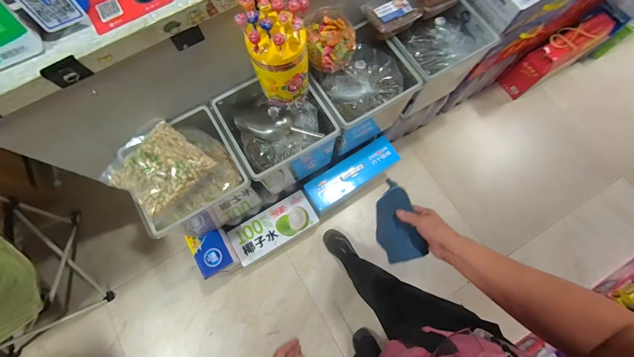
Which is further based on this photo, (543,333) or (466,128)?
(466,128)

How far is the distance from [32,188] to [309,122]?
1.434 m

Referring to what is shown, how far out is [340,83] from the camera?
36.69 inches

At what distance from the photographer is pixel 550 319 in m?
0.356

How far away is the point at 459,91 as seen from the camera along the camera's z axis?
4.697 ft

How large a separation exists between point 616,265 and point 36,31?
230.0cm

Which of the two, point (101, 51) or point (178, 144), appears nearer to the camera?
point (101, 51)

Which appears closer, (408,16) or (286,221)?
(408,16)

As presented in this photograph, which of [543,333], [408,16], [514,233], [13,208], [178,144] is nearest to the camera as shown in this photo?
[543,333]

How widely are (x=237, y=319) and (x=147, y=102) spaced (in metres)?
1.021

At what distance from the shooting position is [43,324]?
1246 mm

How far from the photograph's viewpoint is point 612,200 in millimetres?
1429

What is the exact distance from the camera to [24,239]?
1.336 metres

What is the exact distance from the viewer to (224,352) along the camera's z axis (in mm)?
1311

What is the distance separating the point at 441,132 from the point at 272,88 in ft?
3.745

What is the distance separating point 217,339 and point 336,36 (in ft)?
4.438

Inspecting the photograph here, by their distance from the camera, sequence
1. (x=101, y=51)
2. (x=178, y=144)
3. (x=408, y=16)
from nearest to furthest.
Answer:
(x=101, y=51), (x=178, y=144), (x=408, y=16)

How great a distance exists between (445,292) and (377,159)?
66.7 cm

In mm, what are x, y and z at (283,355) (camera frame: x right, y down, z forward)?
(-57, 305, 491)

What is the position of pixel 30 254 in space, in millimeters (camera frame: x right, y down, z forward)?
(-1326, 352, 1319)

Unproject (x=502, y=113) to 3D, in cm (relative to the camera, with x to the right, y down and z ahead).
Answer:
(105.6, -36.6, 161.8)

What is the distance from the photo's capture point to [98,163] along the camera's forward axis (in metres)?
0.837

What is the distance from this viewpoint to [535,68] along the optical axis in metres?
1.381
